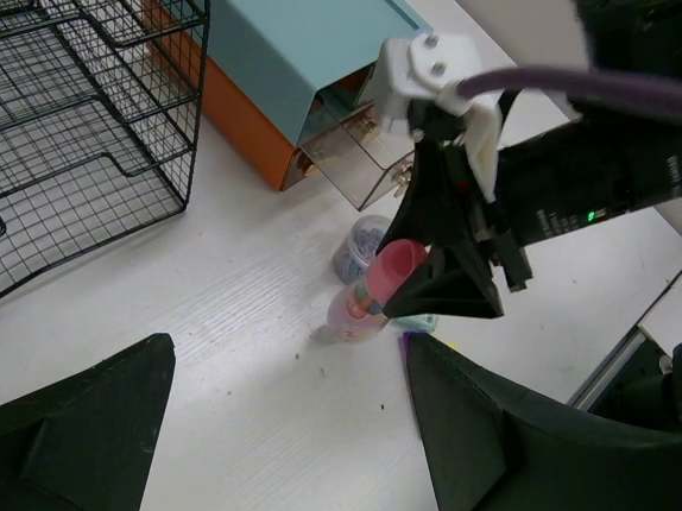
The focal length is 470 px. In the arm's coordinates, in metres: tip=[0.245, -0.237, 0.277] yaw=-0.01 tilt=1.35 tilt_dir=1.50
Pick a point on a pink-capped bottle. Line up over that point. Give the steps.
Pink-capped bottle: pixel (355, 311)
Spot straight below the gripper: (217, 449)
Gap right in the image ≈ 0.094 m
Gap up in the image ≈ 0.096 m
Image right, in the arm's axes = (cos(yaw), sin(yaw)) = (cos(-0.01), sin(-0.01)) = (1.000, -0.010)
Image up, in the arm's axes = (-sin(yaw), cos(yaw)) = (0.010, 1.000)
Move = gap right · image right + gap up · image up = 0.094 · (1.000, -0.010) + 0.096 · (0.010, 1.000) = (0.095, 0.095) m
Target = tip + move = (0.245, -0.237) + (0.095, 0.095) = (0.340, -0.142) m
Distance to move = √(0.095² + 0.095²) = 0.134 m
Lined up before moving (within 0.02 m)? 0.134 ≥ 0.02, so no
